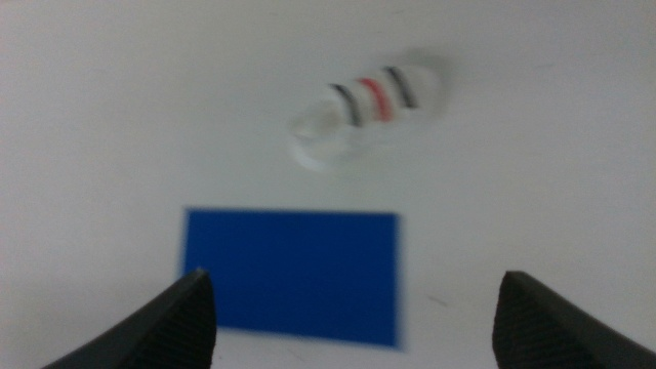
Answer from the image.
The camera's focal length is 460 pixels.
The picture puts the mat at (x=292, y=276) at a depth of 38.4 cm.
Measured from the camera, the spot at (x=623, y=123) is 33.3 cm away.
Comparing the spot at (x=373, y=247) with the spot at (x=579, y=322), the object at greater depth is the spot at (x=373, y=247).
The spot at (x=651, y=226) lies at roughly 31.2 cm from the camera.
